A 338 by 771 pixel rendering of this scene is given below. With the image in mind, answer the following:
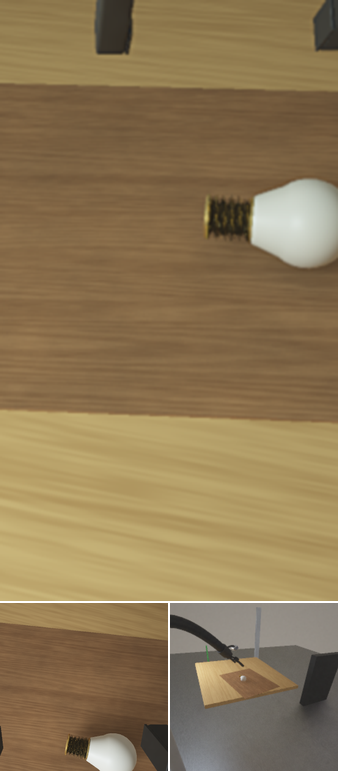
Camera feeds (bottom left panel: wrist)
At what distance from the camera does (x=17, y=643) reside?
12.20 inches

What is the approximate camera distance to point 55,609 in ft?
1.162

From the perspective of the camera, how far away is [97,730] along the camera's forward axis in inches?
10.12

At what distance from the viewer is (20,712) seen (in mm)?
258

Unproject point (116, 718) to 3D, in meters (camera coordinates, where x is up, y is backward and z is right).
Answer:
(-0.043, -0.267, 0.044)

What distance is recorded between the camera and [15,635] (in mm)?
317

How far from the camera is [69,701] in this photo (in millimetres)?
272

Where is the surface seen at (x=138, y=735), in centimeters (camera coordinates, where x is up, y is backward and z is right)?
(-6.4, -26.0, 7.0)

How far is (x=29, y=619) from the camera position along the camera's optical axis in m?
0.337

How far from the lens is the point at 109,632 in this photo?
339mm

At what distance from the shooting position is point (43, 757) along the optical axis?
23.4 cm
